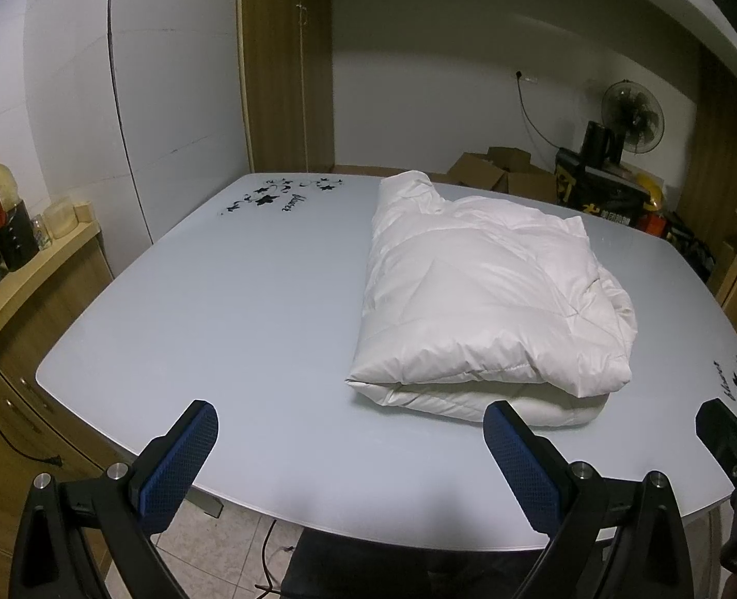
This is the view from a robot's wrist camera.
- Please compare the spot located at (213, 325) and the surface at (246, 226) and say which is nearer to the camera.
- the spot located at (213, 325)
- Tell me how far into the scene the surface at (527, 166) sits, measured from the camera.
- 155.9 cm
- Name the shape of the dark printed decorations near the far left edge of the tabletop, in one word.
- Stars
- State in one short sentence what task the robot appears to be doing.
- The robot appears to be folding a puffy white fabric item on a table.
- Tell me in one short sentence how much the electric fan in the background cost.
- I can't tell the fan's price from the photo.
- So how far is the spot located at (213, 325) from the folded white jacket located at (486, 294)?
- 35.5 cm
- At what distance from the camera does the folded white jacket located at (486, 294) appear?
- 30.5 cm
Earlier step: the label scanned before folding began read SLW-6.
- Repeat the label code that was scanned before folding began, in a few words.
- SLW-6
